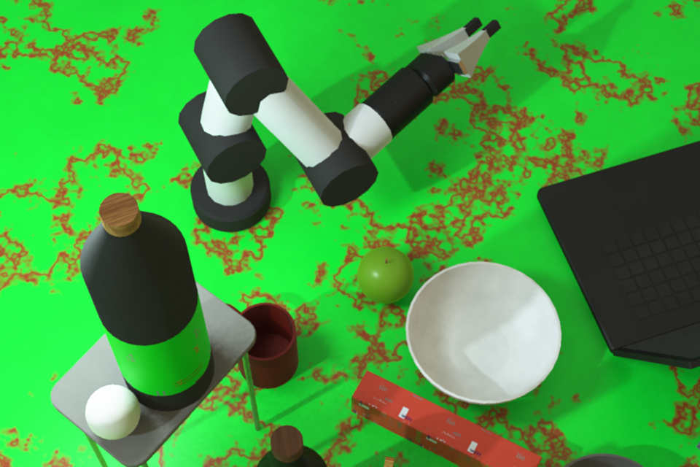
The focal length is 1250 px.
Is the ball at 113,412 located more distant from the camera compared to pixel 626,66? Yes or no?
No
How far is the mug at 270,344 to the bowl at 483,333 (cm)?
26 cm
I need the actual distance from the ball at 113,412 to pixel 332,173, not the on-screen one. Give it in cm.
43 cm
